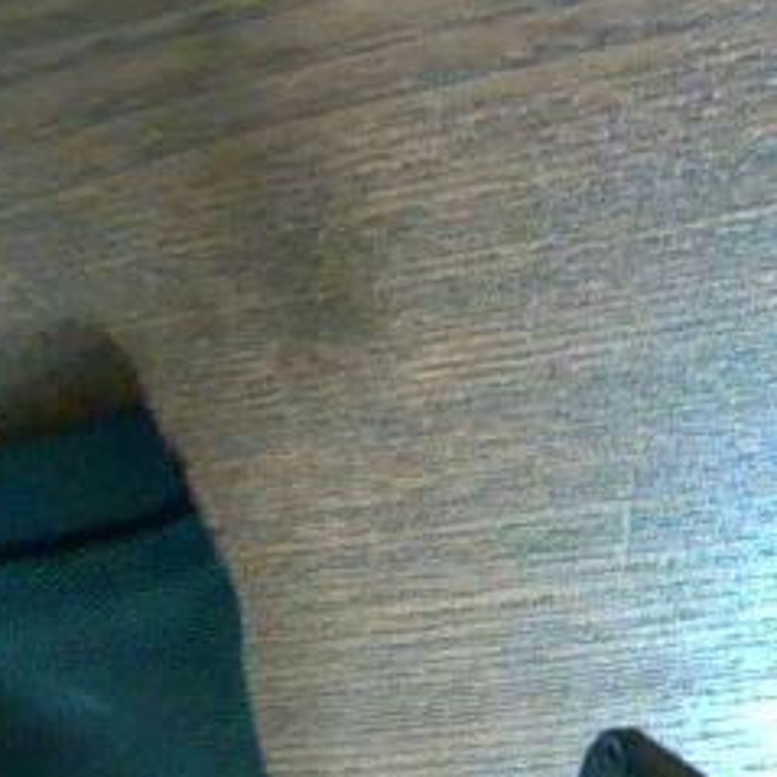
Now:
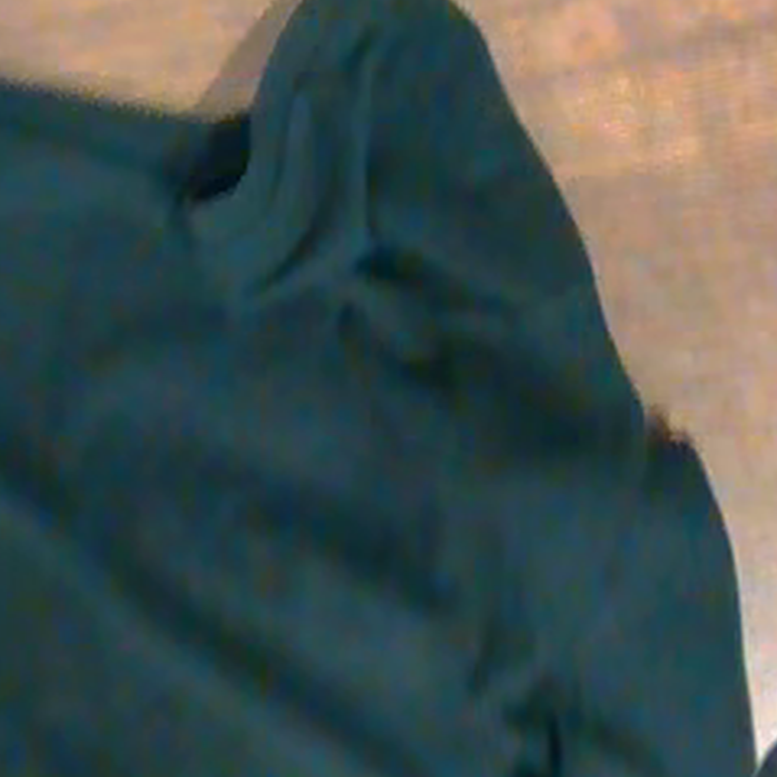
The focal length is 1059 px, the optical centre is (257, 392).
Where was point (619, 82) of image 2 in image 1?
out of view
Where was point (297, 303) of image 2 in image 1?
out of view
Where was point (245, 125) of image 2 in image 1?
out of view
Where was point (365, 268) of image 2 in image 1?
out of view
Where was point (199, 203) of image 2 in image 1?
out of view
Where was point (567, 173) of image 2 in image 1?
out of view
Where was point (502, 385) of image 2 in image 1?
out of view
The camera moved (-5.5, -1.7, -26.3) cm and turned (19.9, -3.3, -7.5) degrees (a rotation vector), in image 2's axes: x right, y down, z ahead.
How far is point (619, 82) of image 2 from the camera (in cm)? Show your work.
Match in image 1: out of view, so can't triangulate
Depth ≈ 39.3 cm
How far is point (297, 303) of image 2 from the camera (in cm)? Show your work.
Match in image 1: out of view, so can't triangulate
Depth ≈ 40.9 cm
